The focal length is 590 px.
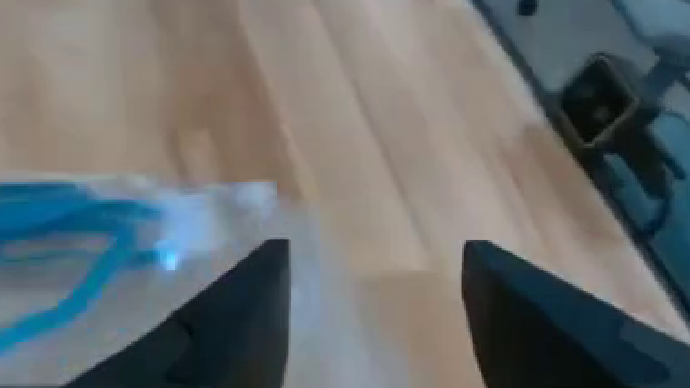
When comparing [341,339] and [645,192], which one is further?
[645,192]

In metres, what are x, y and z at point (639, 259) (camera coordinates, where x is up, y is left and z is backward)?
(-0.036, -0.165, -0.337)

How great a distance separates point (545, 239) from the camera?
0.316 metres

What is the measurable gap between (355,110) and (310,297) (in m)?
0.120

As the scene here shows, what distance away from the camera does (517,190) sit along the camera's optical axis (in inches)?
13.05

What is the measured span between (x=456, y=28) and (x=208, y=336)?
382mm

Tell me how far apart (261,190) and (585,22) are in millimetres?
2200

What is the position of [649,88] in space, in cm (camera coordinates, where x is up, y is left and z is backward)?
(6.5, -18.5, -36.1)

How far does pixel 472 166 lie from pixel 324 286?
127 mm

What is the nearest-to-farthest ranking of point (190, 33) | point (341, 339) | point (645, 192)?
point (341, 339), point (190, 33), point (645, 192)

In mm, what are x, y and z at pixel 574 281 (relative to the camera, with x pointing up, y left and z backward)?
(-44, -116, -305)

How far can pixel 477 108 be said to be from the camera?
365mm

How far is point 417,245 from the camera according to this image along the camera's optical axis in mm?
277

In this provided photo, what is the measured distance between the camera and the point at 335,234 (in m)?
0.262

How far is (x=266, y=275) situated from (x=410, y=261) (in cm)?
18.8

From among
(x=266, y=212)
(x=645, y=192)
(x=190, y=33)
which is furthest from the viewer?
(x=645, y=192)

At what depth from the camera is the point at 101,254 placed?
21.3cm

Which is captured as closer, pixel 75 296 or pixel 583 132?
pixel 75 296

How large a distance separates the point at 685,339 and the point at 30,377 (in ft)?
0.997

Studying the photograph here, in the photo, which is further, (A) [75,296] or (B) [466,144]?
(B) [466,144]

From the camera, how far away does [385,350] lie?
237mm

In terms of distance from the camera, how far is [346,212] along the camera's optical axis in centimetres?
27.3

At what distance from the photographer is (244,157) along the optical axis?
26.8 centimetres
